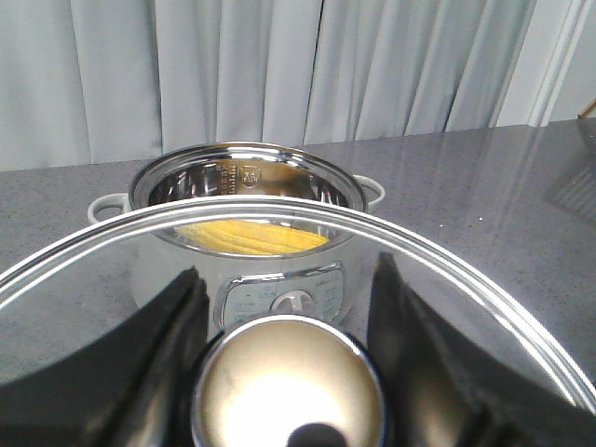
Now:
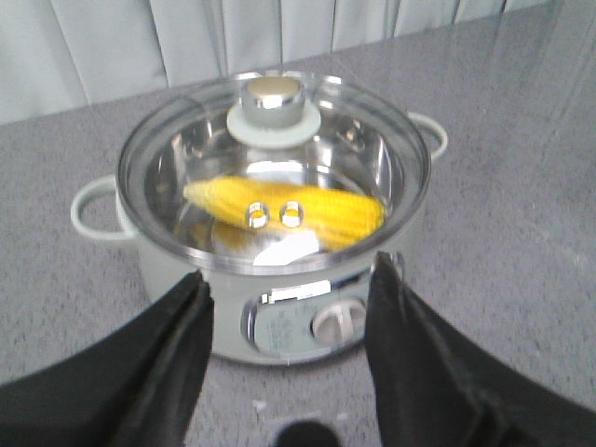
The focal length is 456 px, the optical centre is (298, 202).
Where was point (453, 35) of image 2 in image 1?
[403, 144]
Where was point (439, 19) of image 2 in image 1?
[391, 131]
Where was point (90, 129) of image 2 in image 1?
[91, 182]
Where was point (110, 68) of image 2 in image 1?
[116, 135]
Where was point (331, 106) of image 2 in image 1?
[294, 164]
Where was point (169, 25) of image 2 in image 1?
[172, 107]
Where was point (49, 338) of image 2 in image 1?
[38, 331]
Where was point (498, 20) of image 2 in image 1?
[440, 137]
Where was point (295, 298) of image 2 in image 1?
[259, 279]
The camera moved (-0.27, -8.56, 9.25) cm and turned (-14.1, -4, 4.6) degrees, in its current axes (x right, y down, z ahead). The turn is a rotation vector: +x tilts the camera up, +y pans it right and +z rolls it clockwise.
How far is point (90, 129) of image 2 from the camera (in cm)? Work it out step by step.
In image 1: (91, 182)
Lens distortion: small
With the camera's turn undone = (91, 182) rotated by (14.1, 4, -4.6) degrees = (116, 84)
Parallax in y = 84 - 129 = -45 px
Pixels from centre = 84 - 202 = -118 px
Depth = (focal length * move down - pixels from centre * move ahead) / parallax = (456 * (-8.56) - (-118) * 9.25) / (-45) = (-3903.36 - (-1091.5)) / (-45) = -2811.86 / (-45) = 62.5 cm
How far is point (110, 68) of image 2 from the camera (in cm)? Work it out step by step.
In image 1: (116, 135)
Lens distortion: small
With the camera's turn undone = (116, 135) rotated by (14.1, 4, -4.6) degrees = (132, 32)
Parallax in y = 32 - 68 = -36 px
Pixels from centre = 32 - 202 = -170 px
Depth = (focal length * move down - pixels from centre * move ahead) / parallax = (456 * (-8.56) - (-170) * 9.25) / (-36) = (-3903.36 - (-1572.5)) / (-36) = -2330.86 / (-36) = 64.7 cm
